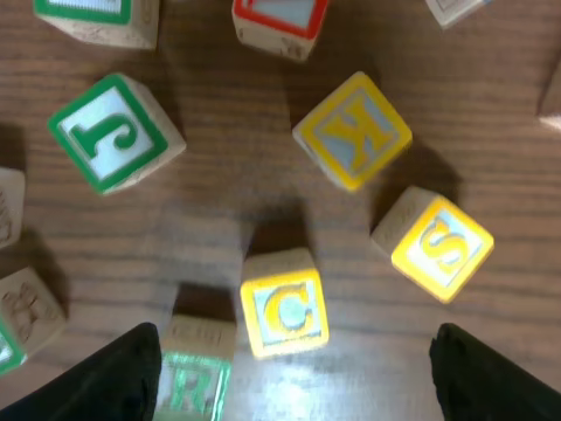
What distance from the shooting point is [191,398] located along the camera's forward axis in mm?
143

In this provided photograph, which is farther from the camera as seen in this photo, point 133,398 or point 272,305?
point 272,305

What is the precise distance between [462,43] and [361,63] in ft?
0.14

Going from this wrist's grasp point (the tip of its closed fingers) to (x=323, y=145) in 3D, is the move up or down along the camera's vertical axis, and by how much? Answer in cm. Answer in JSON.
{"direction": "up", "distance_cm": 5.6}

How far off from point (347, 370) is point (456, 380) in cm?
10.6

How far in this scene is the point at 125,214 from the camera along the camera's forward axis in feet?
0.53

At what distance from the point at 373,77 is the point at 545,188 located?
0.310 feet

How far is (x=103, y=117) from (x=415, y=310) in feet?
0.50

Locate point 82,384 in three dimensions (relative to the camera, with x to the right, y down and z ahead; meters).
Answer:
(-0.034, 0.030, 0.066)

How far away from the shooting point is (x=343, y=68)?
15.6 centimetres

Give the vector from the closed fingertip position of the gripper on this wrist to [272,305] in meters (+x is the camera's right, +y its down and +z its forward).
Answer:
(-0.005, 0.001, 0.044)

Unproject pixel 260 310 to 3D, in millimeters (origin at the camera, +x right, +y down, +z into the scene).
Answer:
(-7, 37, 139)

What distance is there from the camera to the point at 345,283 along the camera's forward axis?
17.1 centimetres

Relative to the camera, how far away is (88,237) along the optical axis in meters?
0.16

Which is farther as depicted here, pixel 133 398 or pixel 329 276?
pixel 329 276

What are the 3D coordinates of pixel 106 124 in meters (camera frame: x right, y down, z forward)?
(-0.057, -0.028, 0.127)

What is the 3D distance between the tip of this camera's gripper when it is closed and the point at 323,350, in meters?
0.09

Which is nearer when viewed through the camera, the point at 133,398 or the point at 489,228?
the point at 133,398

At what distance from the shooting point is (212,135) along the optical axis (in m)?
0.16

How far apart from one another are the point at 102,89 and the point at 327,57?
0.283ft

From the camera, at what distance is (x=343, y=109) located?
0.13m

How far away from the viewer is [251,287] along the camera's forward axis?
138 mm

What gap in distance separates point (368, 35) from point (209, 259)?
11.5 cm

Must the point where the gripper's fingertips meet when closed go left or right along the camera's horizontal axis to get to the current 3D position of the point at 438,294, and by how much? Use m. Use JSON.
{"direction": "right", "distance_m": 0.058}

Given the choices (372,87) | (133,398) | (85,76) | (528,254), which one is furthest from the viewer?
(528,254)

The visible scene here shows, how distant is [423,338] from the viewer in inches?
6.98

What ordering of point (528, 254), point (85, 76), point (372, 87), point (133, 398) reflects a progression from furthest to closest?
point (528, 254) → point (85, 76) → point (372, 87) → point (133, 398)
